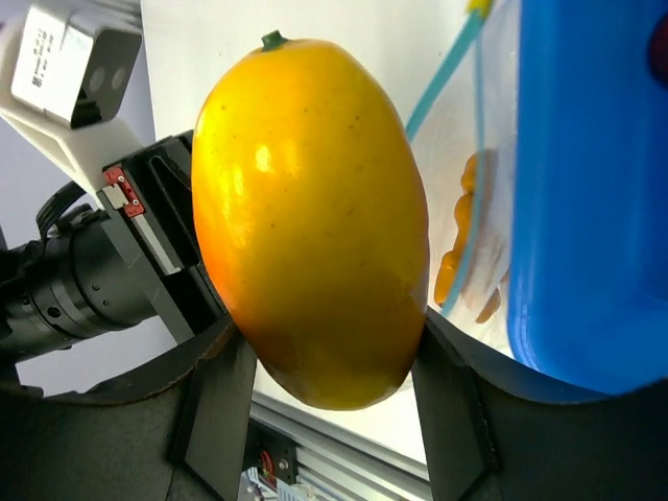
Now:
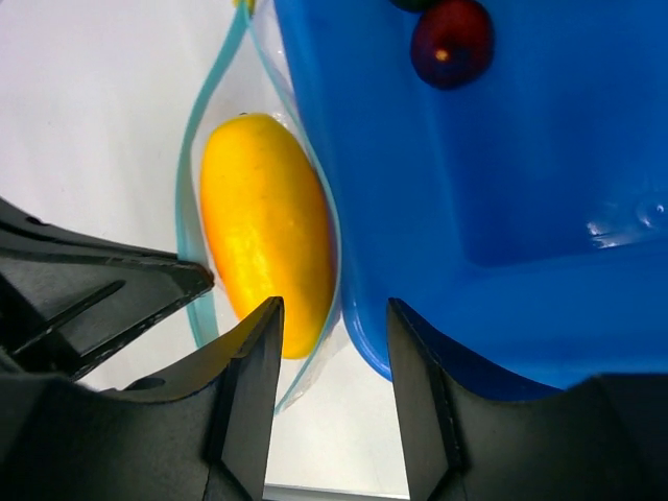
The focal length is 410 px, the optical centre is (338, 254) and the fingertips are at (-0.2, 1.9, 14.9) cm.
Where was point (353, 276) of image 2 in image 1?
[529, 268]
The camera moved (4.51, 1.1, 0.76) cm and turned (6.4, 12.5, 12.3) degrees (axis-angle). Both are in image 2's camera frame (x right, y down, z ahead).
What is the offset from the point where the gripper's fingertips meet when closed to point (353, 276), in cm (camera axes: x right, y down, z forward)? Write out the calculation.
Same point in image 1: (529, 268)
Lens distortion: small
Without the rotation = (529, 268) rotated by (-6.4, -12.5, -12.3) degrees = (433, 282)
Parallax in x = 433 - 353 = 80 px
Pixels from centre = 433 - 338 = 95 px
Depth = (focal length × move right - pixels from centre × move ahead) / parallax = (410 × 4.51 - 95 × 0.76) / 80 = (1849.1 - 72.2) / 80 = 1776.9 / 80 = 22.2 cm
Right of the camera = (x - centre x) × depth / focal length = (353 - 338) × 22.2 / 410 = 0.8 cm
Down from the camera = (y - centre y) × depth / focal length = (276 - 254) × 22.2 / 410 = 1.2 cm
Offset = (right, down, depth) - fingertips = (0.8, 1.2, 22.2) - (-0.2, 1.9, 14.9) = (1.0, -0.7, 7.3) cm
Between the fingers? no
